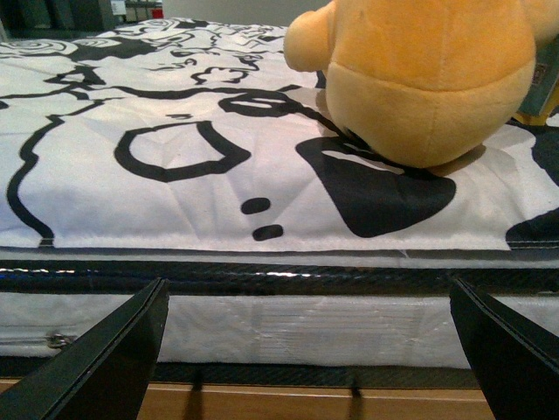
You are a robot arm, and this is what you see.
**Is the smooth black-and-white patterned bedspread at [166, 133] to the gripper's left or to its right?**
Left.

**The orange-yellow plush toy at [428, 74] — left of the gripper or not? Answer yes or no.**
No.

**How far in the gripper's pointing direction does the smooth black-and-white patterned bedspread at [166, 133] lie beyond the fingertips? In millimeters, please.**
Roughly 134 millimeters.

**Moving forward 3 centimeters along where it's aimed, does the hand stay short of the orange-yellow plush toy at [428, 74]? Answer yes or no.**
Yes.

